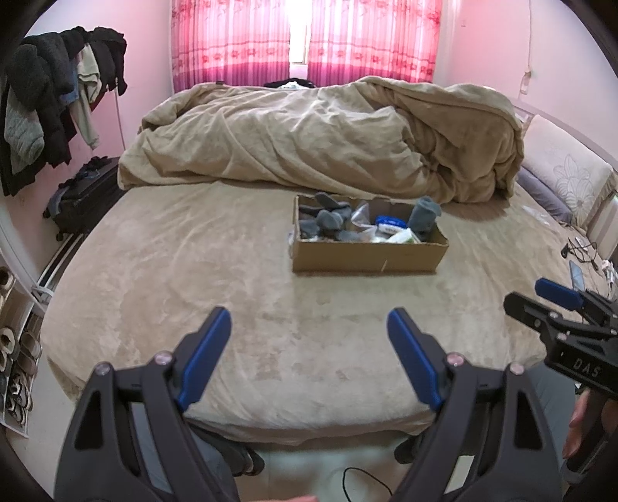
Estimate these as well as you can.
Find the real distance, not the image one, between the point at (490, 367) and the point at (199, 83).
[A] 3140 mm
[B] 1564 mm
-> A
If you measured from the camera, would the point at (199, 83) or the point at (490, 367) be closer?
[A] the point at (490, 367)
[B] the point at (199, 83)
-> A
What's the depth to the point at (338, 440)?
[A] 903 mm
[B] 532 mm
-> B
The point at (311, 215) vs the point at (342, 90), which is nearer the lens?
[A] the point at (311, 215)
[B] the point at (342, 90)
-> A
